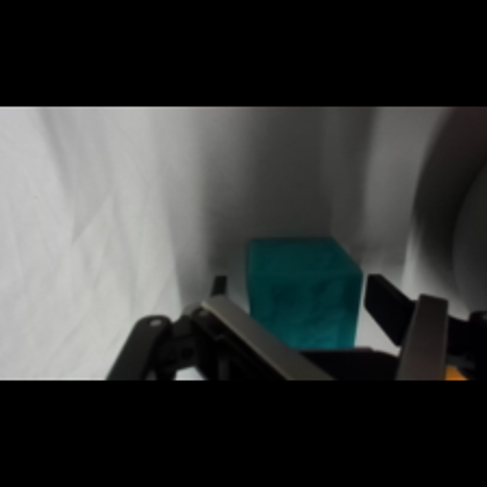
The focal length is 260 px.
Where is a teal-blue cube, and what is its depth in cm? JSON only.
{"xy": [307, 292], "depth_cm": 13.3}
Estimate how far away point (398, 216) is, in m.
0.166
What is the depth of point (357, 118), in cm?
14.9
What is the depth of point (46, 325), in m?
0.202
